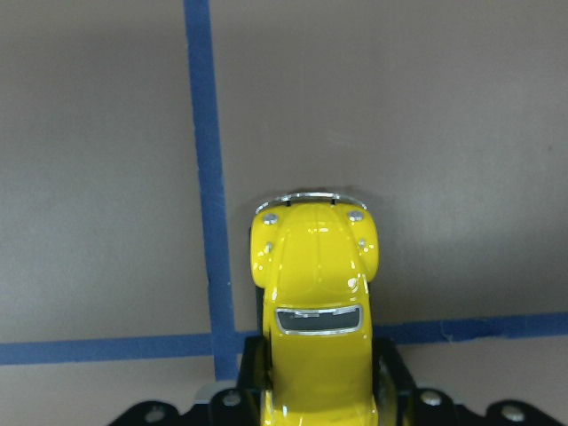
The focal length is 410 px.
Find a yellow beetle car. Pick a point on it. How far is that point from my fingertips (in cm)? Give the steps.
Where the fingertips would meet: at (318, 361), depth ≈ 16.0 cm
Yellow beetle car: at (315, 292), depth ≈ 14.1 cm
Ahead = object depth − fingertip depth = 14.1 − 16.0 = -1.9 cm
Right of the fingertips ≈ -0.2 cm
Down from the fingertips ≈ -3.1 cm
Straight-line distance = √(ahead² + right² + down²) = √((-1.9)² + (-0.2)² + (-3.1)²) = 3.6 cm
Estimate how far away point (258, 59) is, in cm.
16.3
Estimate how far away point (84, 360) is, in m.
0.178
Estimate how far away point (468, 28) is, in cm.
16.2
